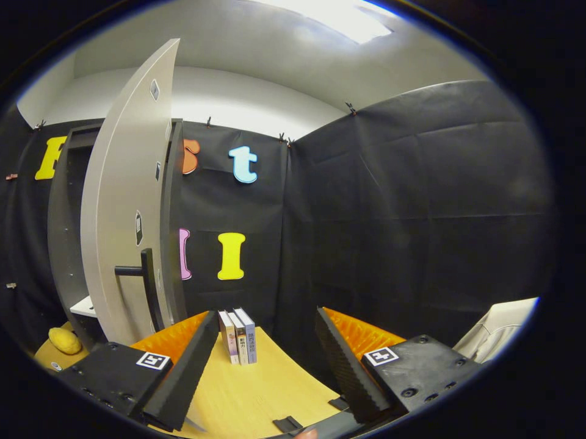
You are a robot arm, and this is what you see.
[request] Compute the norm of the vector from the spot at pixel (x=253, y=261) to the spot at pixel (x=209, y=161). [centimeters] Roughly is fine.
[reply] My estimate is 68 cm.
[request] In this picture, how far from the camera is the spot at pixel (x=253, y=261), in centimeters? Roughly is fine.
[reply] Approximately 108 cm.
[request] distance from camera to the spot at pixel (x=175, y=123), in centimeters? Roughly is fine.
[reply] Somewhere near 39 cm.
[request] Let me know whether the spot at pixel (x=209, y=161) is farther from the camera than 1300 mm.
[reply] no
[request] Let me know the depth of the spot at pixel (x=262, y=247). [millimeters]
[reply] Maybe 1120 mm.
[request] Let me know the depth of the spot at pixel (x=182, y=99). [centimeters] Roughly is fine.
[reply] Approximately 89 cm.
